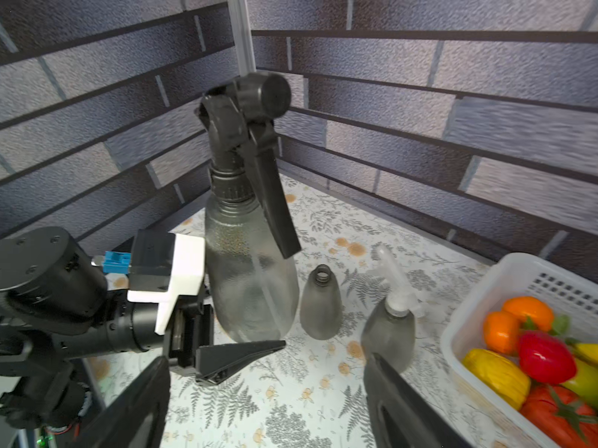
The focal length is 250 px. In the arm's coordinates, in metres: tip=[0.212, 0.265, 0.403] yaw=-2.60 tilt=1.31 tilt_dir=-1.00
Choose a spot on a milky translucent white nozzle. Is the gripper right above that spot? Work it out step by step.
Milky translucent white nozzle: at (396, 286)
Going straight down, the gripper lands: below the image
Error right in the image ≈ 0.151 m
Error up in the image ≈ 0.165 m
Image right, in the arm's axes = (cos(yaw), sin(yaw)) = (cos(-2.60), sin(-2.60)) = (-0.857, -0.516)
Image up, in the arm's axes = (-sin(yaw), cos(yaw)) = (0.516, -0.857)
Move = error right × image right + error up × image up = 0.151 × (-0.857, -0.516) + 0.165 × (0.516, -0.857) = (-0.044, -0.219) m
New position = tip + move = (0.212, 0.265) + (-0.044, -0.219) = (0.168, 0.046) m
Length of the move = √((-0.044)² + (-0.219)²) = 0.223 m
Lined up (within 0.02 m)? 0.223 ≥ 0.02, so no
